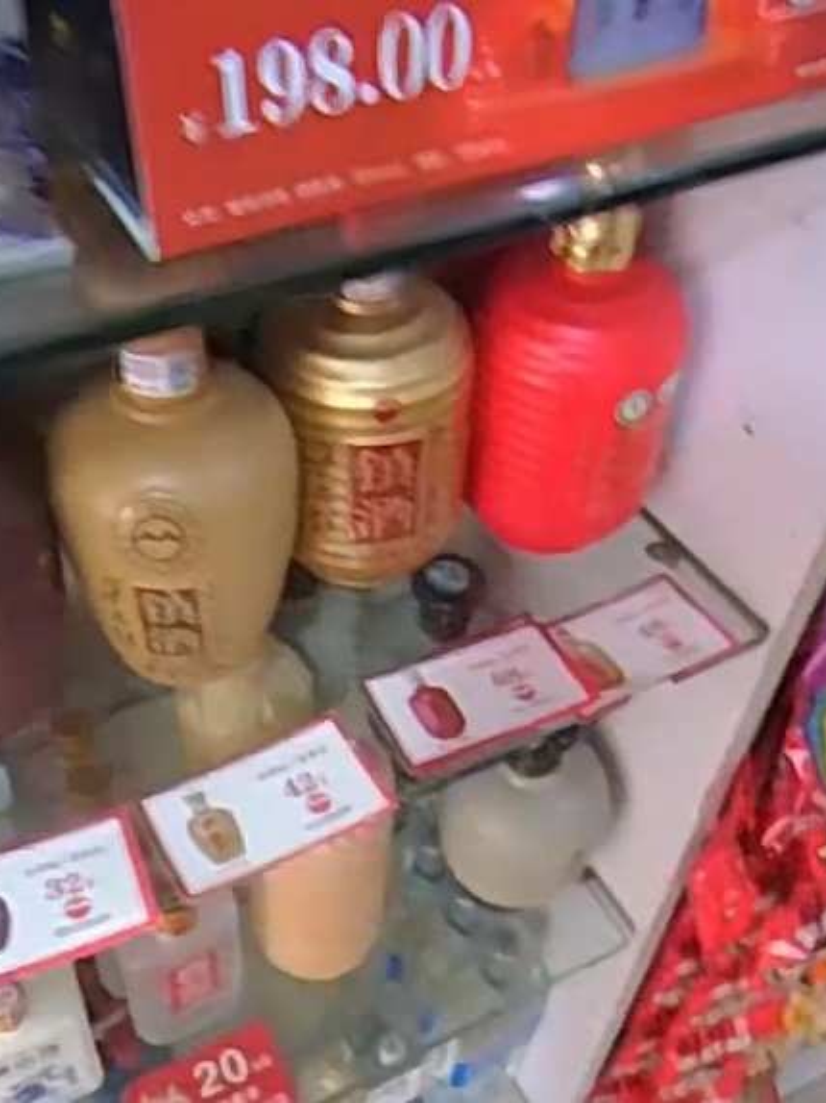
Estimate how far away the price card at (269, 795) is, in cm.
46.0
